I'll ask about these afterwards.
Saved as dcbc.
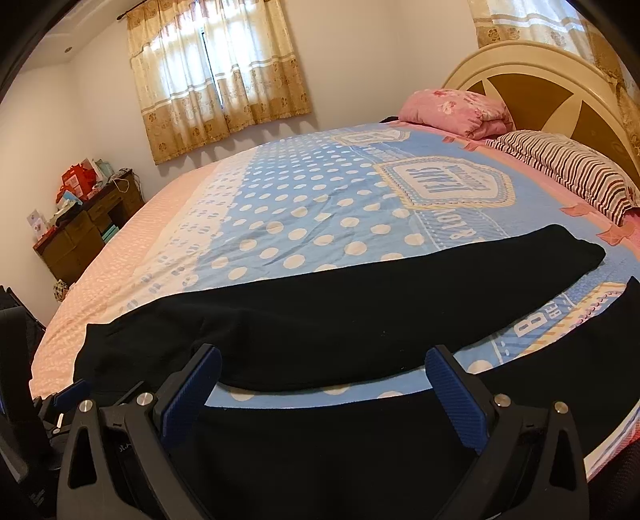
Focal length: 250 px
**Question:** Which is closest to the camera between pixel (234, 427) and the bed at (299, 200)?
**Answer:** Pixel (234, 427)

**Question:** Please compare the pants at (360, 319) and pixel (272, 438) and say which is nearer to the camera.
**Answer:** Pixel (272, 438)

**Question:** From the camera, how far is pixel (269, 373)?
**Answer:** About 20.8 centimeters

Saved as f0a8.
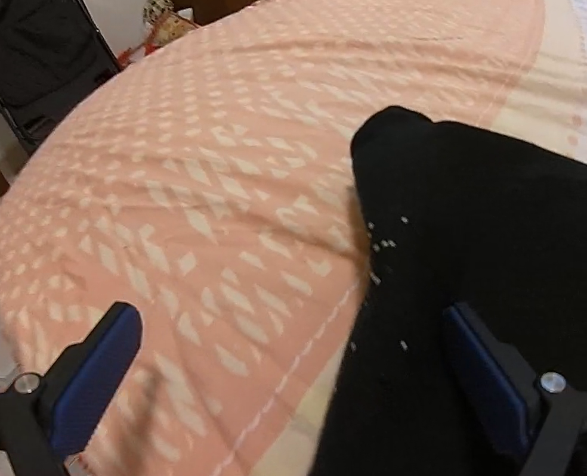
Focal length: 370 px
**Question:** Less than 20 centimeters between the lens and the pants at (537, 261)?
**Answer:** Yes

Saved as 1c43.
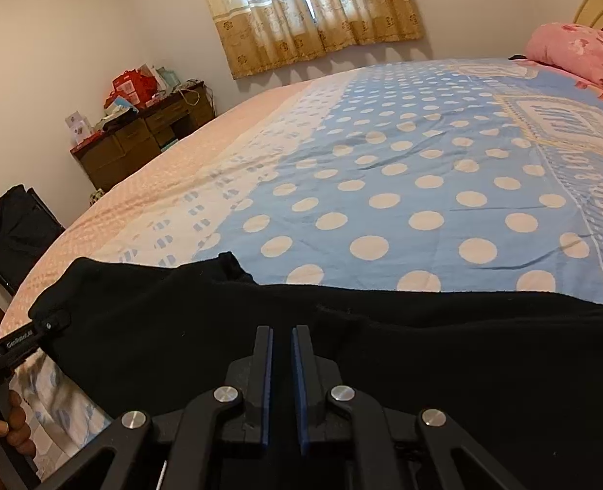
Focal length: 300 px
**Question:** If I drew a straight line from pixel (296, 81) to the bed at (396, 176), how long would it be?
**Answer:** About 217.3 centimeters

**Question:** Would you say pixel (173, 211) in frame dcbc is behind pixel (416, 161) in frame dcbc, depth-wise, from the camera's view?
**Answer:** Yes

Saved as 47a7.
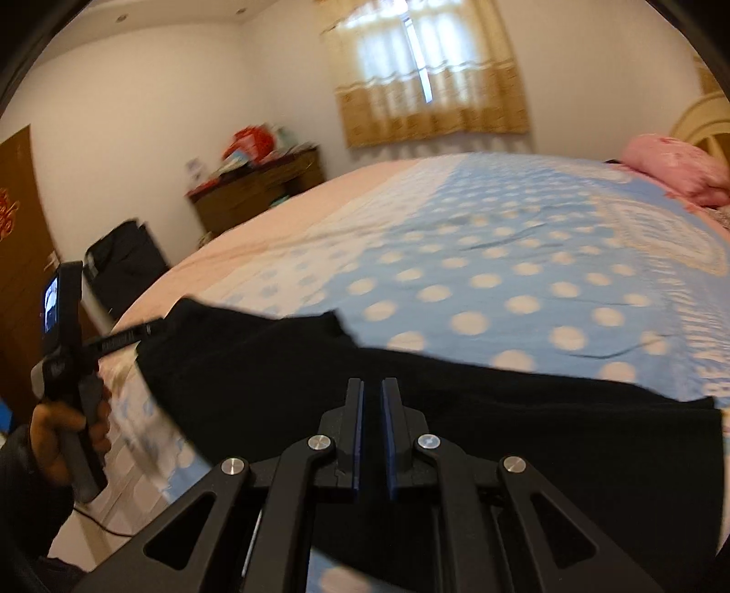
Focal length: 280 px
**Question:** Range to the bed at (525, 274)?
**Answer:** About 26.1 centimeters

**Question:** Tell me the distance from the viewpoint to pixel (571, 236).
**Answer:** About 30.3 centimeters

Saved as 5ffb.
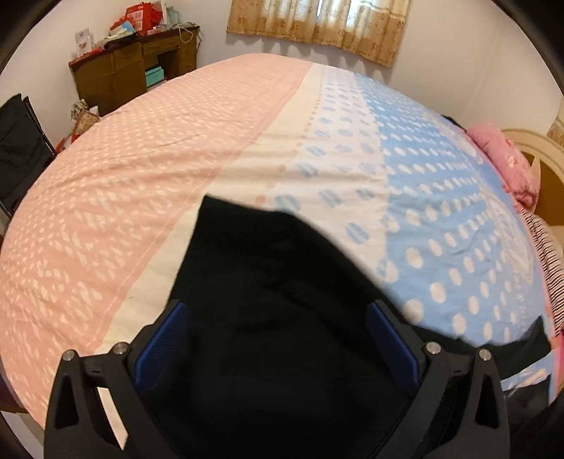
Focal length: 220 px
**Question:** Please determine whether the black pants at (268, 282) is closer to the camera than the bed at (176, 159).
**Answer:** Yes

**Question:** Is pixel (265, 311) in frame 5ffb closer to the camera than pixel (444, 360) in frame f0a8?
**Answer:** No

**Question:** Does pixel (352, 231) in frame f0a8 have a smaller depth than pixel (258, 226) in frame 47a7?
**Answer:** Yes

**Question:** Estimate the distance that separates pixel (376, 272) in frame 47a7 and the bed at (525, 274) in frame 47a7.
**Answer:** About 17.2 centimeters

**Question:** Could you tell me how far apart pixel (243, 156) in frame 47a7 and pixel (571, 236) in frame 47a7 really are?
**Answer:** About 238.3 centimeters

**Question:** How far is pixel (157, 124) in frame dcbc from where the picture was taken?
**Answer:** About 152.4 centimeters

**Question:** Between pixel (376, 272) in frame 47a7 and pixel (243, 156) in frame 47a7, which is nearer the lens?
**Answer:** Pixel (376, 272) in frame 47a7

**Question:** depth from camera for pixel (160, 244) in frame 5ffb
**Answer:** About 18.2 centimeters

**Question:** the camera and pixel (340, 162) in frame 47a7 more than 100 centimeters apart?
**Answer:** Yes

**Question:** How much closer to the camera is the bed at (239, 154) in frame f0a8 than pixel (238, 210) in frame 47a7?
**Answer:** 150.4 centimeters

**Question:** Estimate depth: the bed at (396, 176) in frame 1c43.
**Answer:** About 31.2 centimeters

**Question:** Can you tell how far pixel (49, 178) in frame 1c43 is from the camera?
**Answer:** About 151.9 centimeters

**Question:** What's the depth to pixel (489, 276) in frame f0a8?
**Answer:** About 11.3 centimeters

